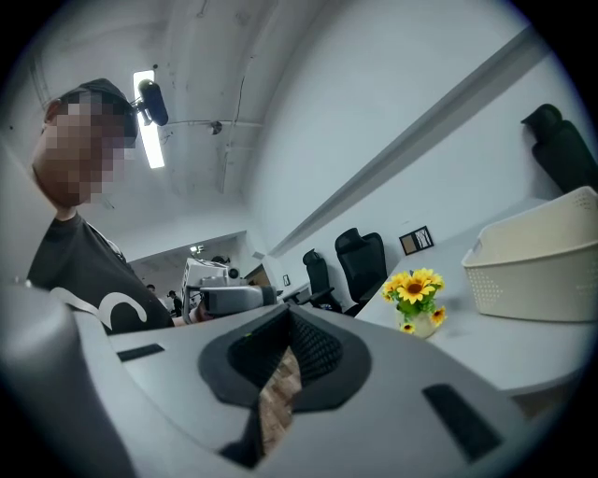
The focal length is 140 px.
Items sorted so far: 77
Along the viewing direction, how far away is point <232, 229> in feet? -> About 8.4 feet from the camera.
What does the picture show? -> A fisheye view of a white-walled room with a person in a dark cap and T-shirt on the left, a gripper in the foreground, and a table with yellow flowers and a cream basket on the right.
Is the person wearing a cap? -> Yes, a dark one.
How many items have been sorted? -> 77 items have been sorted so far.
Depth ordering question: the flowers located at <414, 291> in front of point <375, 239> relative to the camera? Return a boolean. -> true
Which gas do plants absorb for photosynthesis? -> Carbon dioxide.
